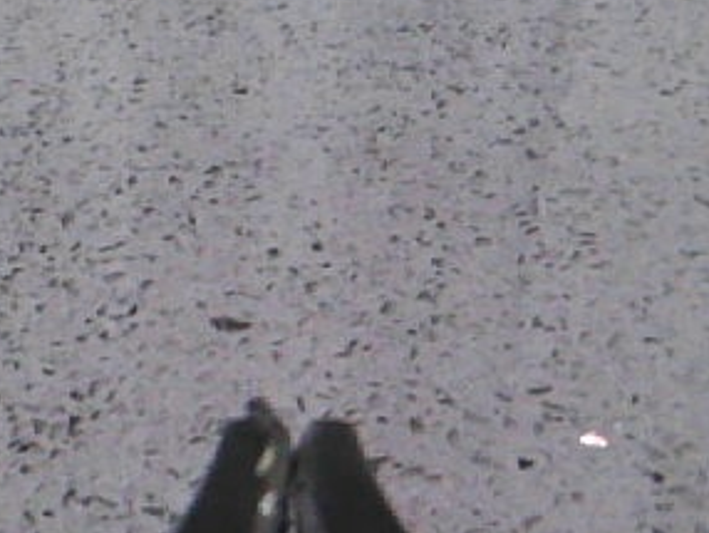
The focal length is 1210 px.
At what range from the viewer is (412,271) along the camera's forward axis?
0.202 metres

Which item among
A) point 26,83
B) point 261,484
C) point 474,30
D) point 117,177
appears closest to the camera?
point 261,484

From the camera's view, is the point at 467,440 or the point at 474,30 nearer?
the point at 467,440

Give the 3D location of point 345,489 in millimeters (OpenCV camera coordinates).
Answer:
(-1, 18, 99)

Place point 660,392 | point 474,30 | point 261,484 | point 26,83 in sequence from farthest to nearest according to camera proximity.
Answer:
point 474,30 → point 26,83 → point 660,392 → point 261,484

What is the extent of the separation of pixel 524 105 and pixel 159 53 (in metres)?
0.076

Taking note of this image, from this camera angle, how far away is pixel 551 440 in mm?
177

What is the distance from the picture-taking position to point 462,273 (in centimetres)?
20.2

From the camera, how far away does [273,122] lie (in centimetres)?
23.2

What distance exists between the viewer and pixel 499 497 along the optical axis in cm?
16.9

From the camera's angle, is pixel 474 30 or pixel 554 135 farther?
pixel 474 30

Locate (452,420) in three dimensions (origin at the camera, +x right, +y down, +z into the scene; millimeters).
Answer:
(14, 22, 178)

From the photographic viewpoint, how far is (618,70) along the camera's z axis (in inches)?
9.88

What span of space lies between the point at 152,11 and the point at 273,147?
2.26 inches

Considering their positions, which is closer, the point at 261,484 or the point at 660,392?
the point at 261,484

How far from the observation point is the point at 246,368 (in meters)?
0.184

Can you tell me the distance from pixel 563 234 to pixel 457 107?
0.134ft

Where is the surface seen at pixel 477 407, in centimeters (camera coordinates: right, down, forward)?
(1.8, 2.0, 18.0)

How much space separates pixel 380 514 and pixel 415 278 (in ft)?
0.353

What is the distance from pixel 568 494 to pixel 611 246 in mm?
54

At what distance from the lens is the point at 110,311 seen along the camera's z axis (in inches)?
7.54

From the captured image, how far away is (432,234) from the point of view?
0.686 ft
